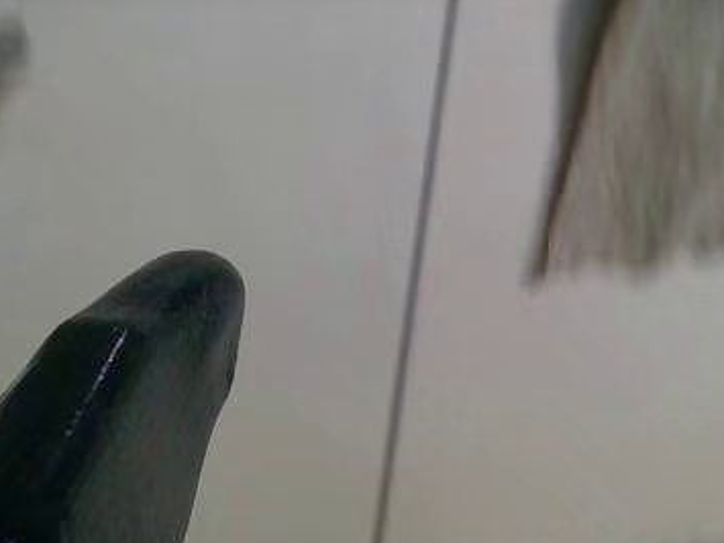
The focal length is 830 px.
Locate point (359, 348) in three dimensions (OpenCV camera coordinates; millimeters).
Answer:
(-1, 48, 523)

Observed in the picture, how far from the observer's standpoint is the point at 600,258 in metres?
0.498

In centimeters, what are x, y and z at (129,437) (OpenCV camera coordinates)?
(-1.9, 1.4, 7.2)

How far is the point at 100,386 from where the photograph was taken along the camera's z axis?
0.230 feet

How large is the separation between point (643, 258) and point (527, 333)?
3.59 inches

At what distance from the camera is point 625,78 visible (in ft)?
1.309

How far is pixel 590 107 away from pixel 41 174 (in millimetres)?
270

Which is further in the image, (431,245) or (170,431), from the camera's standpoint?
(431,245)

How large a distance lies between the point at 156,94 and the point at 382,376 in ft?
0.823

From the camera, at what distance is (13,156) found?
379mm

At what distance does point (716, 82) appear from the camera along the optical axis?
1.329ft

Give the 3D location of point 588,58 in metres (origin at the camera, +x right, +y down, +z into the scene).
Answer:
(0.113, -0.106, 0.402)

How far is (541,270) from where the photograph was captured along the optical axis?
503 millimetres

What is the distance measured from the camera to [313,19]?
0.363 meters

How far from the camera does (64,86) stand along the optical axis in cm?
36.1

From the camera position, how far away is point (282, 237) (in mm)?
447

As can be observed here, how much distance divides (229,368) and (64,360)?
0.113ft

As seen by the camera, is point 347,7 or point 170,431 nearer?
point 170,431

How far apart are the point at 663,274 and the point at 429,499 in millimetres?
269

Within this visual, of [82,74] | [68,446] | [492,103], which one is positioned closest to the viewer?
[68,446]

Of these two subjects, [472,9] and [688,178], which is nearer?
[472,9]

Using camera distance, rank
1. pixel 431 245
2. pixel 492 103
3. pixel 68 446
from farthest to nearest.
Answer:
pixel 431 245
pixel 492 103
pixel 68 446

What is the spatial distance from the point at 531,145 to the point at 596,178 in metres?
0.045
